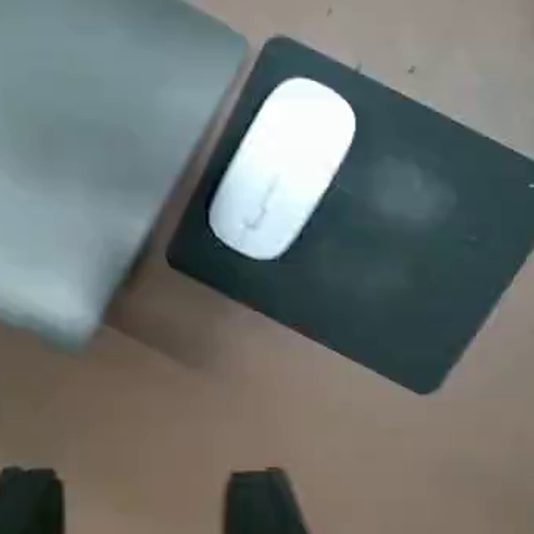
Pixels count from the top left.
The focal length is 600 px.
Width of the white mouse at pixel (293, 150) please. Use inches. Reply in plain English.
The white mouse at pixel (293, 150) has a width of 2.3 in.

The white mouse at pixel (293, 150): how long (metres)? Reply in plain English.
The longest measurement of the white mouse at pixel (293, 150) is around 0.112 m.

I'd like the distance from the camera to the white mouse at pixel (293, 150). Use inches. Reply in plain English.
The white mouse at pixel (293, 150) has a depth from the camera of 14.2 in.

